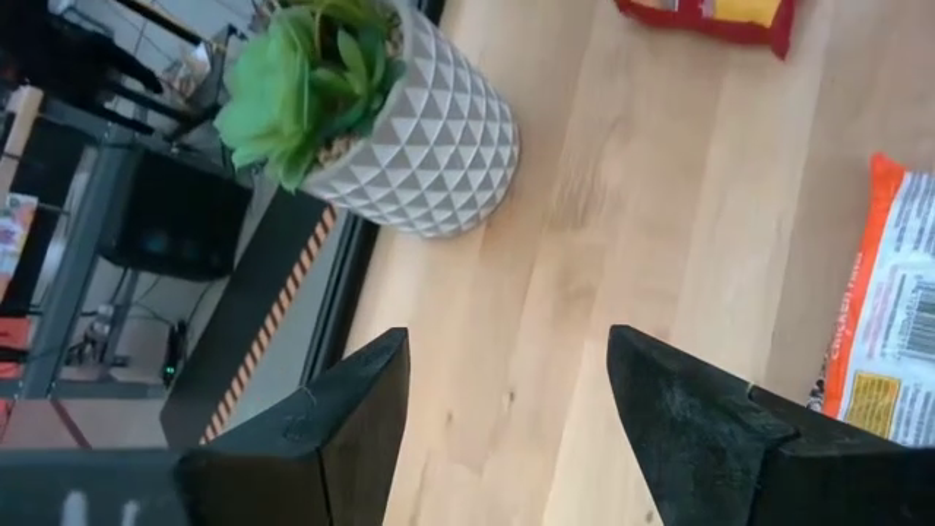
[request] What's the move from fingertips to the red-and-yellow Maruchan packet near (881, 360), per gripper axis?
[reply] right by 149 millimetres; down by 40 millimetres; forward by 62 millimetres
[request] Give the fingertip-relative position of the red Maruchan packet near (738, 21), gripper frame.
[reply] right by 131 millimetres; up by 93 millimetres; forward by 182 millimetres
